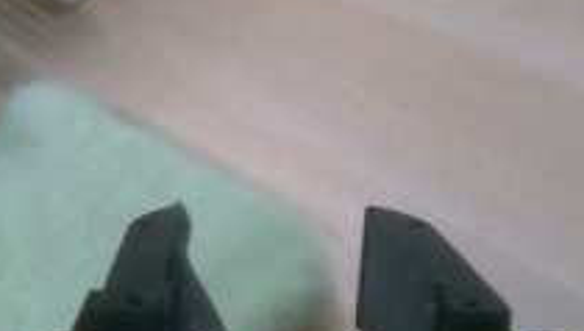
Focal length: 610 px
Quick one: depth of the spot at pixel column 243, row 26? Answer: 8.1 inches
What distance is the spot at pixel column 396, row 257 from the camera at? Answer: 3.4 inches
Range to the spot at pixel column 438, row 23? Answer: 7.4 inches
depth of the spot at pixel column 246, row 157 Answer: 6.8 inches
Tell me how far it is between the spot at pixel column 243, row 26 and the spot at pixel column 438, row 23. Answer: 2.4 inches
